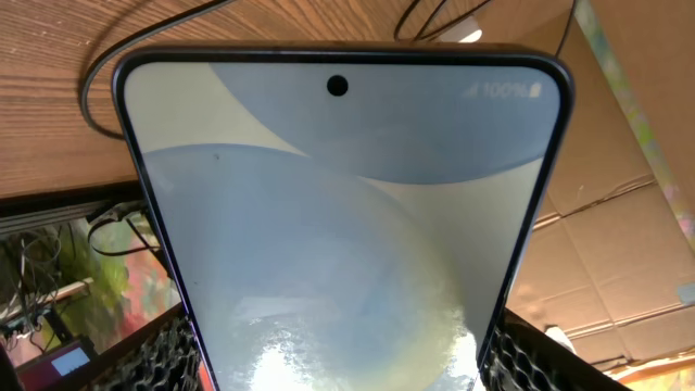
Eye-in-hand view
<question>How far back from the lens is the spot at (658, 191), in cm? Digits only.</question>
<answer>81.2</answer>
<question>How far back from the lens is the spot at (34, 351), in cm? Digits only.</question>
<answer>134.7</answer>
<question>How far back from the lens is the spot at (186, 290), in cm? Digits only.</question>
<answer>8.0</answer>
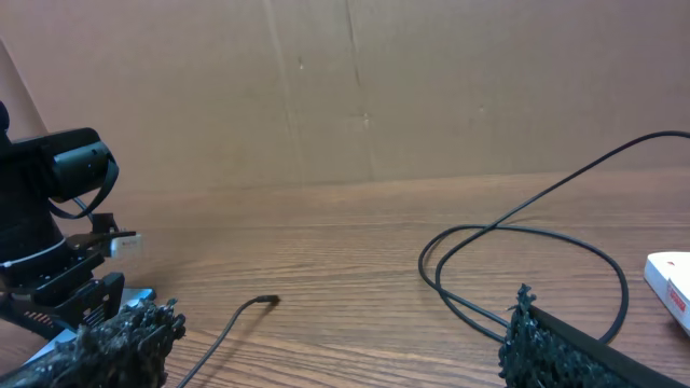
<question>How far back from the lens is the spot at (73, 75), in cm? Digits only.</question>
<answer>77.1</answer>
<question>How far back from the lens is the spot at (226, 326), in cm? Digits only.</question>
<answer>35.8</answer>
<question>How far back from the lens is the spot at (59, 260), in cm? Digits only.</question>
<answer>34.6</answer>
